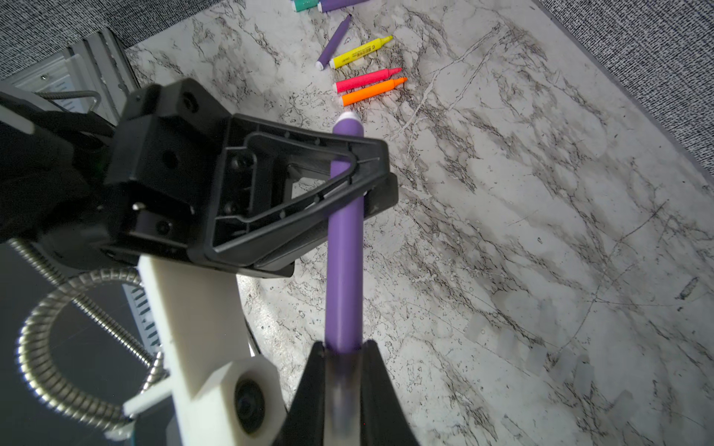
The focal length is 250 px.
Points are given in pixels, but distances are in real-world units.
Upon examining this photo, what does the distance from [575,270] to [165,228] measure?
0.484m

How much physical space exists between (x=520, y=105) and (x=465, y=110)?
95 mm

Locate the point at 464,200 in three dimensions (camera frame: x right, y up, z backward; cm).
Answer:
(18.0, 2.3, -38.6)

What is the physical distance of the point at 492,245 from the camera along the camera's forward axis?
0.370 meters

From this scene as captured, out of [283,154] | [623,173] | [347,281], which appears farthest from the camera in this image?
[623,173]

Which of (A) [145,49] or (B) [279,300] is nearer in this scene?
(B) [279,300]

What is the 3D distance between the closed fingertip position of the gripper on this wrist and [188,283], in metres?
0.074

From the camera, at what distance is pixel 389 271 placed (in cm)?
36.3

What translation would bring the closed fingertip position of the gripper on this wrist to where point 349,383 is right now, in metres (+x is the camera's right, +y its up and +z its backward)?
(0.000, -0.003, 0.010)

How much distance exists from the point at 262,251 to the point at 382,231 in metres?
0.283

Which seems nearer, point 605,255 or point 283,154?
point 283,154

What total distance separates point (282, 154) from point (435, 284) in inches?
12.14

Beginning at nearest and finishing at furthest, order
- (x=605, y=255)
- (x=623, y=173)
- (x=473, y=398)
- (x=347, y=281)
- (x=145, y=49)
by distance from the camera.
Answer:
(x=347, y=281), (x=473, y=398), (x=605, y=255), (x=623, y=173), (x=145, y=49)

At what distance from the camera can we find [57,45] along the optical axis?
0.457 metres

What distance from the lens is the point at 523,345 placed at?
0.340m

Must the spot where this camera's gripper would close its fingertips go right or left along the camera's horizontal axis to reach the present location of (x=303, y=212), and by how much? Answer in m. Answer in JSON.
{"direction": "left", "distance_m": 0.018}

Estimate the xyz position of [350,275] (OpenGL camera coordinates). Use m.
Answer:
(0.001, -0.020, -0.092)

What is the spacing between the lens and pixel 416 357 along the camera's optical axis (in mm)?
338

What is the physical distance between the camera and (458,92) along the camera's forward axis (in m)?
0.429

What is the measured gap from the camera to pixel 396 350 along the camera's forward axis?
1.114 feet

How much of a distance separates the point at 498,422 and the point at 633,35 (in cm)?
59.8

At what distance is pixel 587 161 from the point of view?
0.399 m

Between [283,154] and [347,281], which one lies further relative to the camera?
[283,154]

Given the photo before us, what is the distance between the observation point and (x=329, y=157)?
4.28 inches

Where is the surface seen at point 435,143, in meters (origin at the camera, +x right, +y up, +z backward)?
(0.143, 0.111, -0.408)

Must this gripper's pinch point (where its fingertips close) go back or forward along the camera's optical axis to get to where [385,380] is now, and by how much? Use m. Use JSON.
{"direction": "back", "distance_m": 0.023}

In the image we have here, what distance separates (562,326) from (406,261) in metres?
0.228
